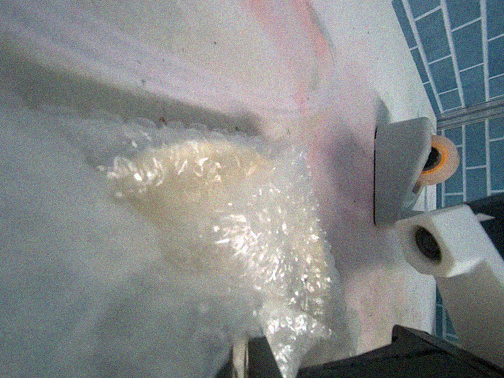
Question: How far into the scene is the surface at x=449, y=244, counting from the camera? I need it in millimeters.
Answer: About 88 millimeters from the camera.

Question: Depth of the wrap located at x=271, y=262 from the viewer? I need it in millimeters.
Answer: 109 millimeters.

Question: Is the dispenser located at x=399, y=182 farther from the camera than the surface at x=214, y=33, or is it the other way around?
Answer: The dispenser located at x=399, y=182.

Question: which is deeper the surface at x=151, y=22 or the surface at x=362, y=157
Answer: The surface at x=362, y=157, it's more distant.

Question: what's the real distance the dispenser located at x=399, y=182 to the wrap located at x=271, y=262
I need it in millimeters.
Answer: About 199 millimeters, straight-line.

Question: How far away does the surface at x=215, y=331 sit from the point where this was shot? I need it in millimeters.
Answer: 80 millimeters from the camera.

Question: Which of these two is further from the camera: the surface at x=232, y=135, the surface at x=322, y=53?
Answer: It's the surface at x=322, y=53.

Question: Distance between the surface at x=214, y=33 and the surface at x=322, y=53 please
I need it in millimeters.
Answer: Somewhere around 108 millimeters.

